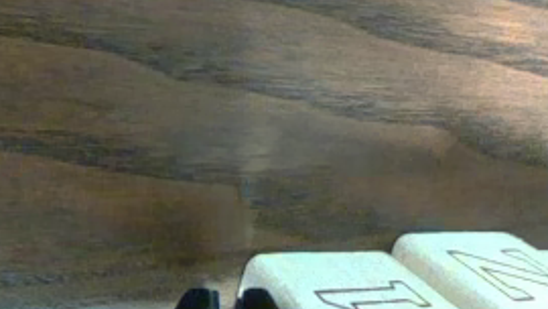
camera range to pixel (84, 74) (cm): 8.3
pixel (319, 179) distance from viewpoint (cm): 10.9
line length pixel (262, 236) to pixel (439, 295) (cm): 3.0
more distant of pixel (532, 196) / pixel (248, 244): pixel (532, 196)
